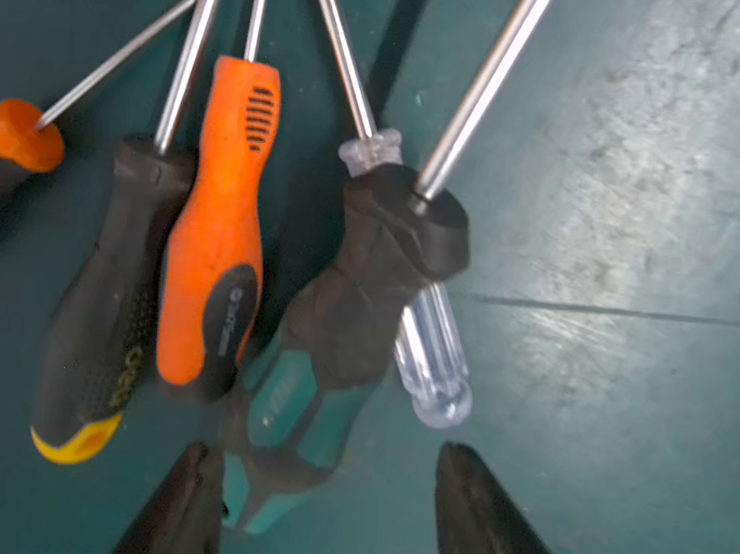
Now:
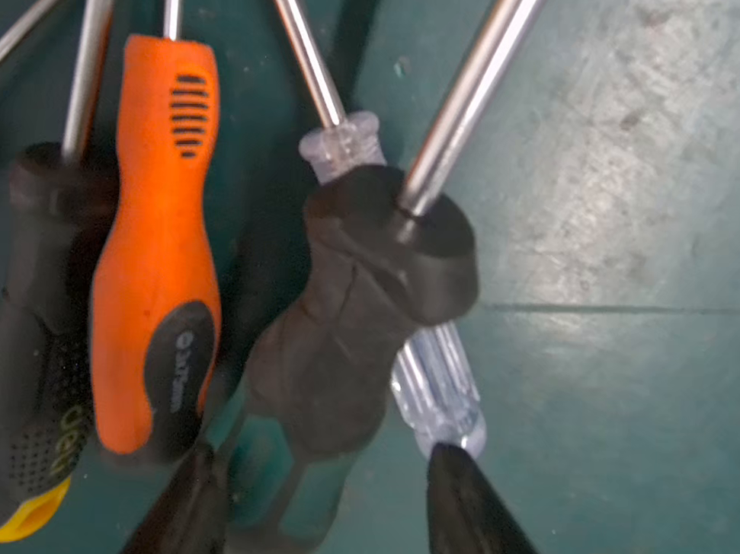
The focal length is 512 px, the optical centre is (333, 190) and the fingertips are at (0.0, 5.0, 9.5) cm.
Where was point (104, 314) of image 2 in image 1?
[175, 267]
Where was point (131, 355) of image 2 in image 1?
[194, 301]
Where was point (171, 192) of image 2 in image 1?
[238, 176]
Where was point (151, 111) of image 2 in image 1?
[230, 112]
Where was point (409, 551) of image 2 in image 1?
[412, 533]
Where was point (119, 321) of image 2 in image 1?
[188, 272]
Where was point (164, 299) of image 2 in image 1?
[225, 258]
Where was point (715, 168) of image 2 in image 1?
[663, 197]
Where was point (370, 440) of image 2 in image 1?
[378, 383]
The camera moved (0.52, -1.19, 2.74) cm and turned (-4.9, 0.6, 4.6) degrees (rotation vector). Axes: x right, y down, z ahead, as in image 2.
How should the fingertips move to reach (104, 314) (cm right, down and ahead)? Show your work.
In image 1: (175, 267)
Lens distortion: small
Without the rotation = (175, 267) rotated by (4.9, -0.6, -4.6) degrees = (176, 235)
Parallax in y = 235 - 314 = -79 px
Pixels from centre = 235 - 190 = 45 px
Depth = (focal length * move down - pixels from centre * move ahead) / parallax = (512 * (-1.19) - 45 * 2.74) / (-79) = (-609.28 - 123.3) / (-79) = -732.58 / (-79) = 9.3 cm
Right of the camera: about -4.1 cm
Down from the camera: about 2.1 cm
Offset = (right, down, depth) - fingertips = (-4.1, 2.1, 9.3) - (0.0, 5.0, 9.5) = (-4.1, -2.9, -0.2) cm
Is that point where the fingertips would close? no
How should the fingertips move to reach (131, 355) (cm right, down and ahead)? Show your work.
In image 1: (194, 301)
Lens distortion: small
Without the rotation = (194, 301) rotated by (4.9, -0.6, -4.6) degrees = (198, 267)
Parallax in y = 267 - 355 = -88 px
Pixels from centre = 267 - 190 = 77 px
Depth = (focal length * move down - pixels from centre * move ahead) / parallax = (512 * (-1.19) - 77 * 2.74) / (-88) = (-609.28 - 210.98) / (-88) = -820.26 / (-88) = 9.3 cm
Right of the camera: about -3.7 cm
Down from the camera: about 2.8 cm
Offset = (right, down, depth) - fingertips = (-3.7, 2.8, 9.3) - (0.0, 5.0, 9.5) = (-3.7, -2.2, -0.2) cm
Is that point where the fingertips would close? no
